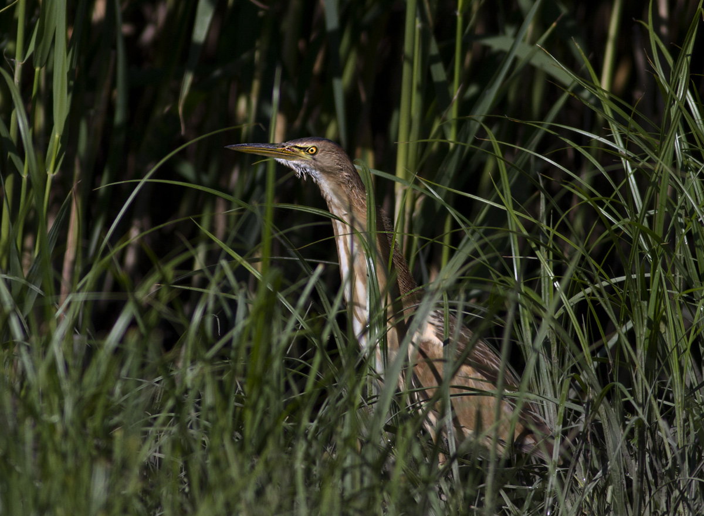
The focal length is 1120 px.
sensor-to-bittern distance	24.0 inches.
